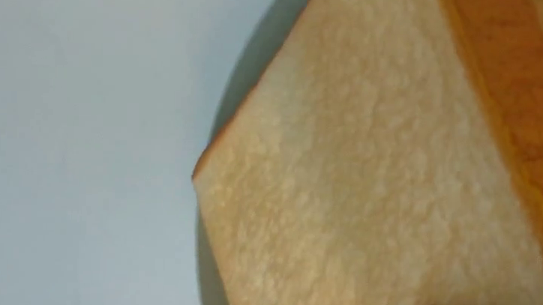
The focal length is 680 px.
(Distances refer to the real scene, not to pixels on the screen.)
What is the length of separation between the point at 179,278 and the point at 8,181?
151 millimetres

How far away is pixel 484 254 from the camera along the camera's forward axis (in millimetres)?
98

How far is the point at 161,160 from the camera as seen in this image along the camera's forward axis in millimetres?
284

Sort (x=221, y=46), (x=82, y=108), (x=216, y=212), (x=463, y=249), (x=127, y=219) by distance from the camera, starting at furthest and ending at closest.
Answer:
(x=82, y=108) > (x=127, y=219) > (x=221, y=46) > (x=216, y=212) > (x=463, y=249)

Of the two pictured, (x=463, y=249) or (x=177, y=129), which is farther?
(x=177, y=129)

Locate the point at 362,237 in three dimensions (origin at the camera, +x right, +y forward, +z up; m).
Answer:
(0.017, 0.129, -0.016)

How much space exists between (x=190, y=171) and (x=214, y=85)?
0.035 m

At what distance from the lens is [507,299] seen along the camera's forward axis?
0.094 meters

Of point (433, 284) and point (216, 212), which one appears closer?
point (433, 284)

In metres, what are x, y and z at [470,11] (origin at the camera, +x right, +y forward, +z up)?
(0.029, 0.104, 0.021)

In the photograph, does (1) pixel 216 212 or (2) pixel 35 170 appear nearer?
(1) pixel 216 212

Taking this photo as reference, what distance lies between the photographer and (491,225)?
9.7 centimetres

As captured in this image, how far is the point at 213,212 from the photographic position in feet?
0.632

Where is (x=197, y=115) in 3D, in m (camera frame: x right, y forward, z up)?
(-0.029, 0.269, 0.014)

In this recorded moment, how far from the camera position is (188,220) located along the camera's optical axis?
0.886 feet

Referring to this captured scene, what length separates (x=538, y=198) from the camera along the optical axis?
90 mm

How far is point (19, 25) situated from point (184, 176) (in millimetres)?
161

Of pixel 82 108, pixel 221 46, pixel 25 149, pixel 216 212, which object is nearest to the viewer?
pixel 216 212

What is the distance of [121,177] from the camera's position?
0.992ft

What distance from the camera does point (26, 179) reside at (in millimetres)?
359

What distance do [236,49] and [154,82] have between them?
0.050 m

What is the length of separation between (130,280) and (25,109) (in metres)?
0.126

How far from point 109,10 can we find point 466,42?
0.240 metres
